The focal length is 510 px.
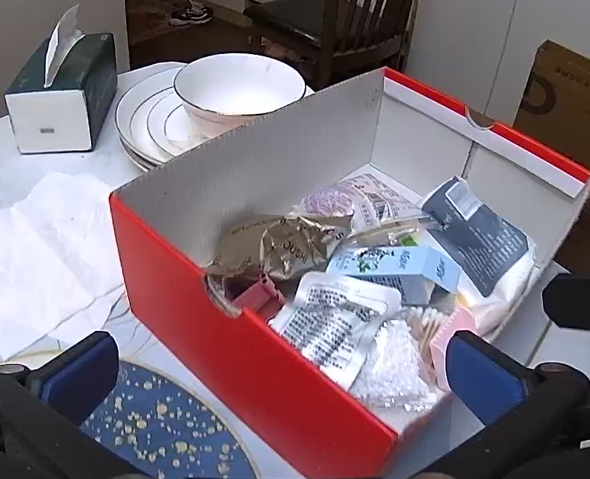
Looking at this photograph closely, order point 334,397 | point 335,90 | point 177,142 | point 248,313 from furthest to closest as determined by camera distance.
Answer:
1. point 177,142
2. point 335,90
3. point 248,313
4. point 334,397

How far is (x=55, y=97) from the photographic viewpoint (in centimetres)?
43.8

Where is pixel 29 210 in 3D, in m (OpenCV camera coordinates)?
(-0.235, -0.024, 0.412)

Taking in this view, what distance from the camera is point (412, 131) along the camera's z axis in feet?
1.47

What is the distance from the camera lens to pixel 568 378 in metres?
0.09

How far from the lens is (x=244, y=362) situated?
257mm

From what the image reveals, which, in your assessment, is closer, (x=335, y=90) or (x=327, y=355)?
(x=327, y=355)

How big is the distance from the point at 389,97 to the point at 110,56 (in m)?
0.32

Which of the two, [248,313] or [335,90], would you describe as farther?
[335,90]

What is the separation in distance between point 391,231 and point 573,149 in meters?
1.55

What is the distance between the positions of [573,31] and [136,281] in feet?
5.91

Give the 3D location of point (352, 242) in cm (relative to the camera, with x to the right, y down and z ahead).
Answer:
(4.1, 0.2, 36.8)

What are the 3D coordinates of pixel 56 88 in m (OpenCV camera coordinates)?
(-0.227, -0.141, 0.436)

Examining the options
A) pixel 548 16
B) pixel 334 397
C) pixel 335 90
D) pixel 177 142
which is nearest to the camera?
pixel 334 397

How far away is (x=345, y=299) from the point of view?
1.063 ft

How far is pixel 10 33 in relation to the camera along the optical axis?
1.03 metres

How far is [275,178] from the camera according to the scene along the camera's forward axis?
40.1 centimetres

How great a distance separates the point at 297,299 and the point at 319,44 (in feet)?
4.42

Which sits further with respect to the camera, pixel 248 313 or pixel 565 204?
pixel 565 204

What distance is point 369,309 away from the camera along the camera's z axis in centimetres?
31.4

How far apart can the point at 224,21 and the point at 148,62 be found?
0.64 m

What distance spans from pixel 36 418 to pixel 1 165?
18.74 inches

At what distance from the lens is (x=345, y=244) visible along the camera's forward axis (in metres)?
0.37
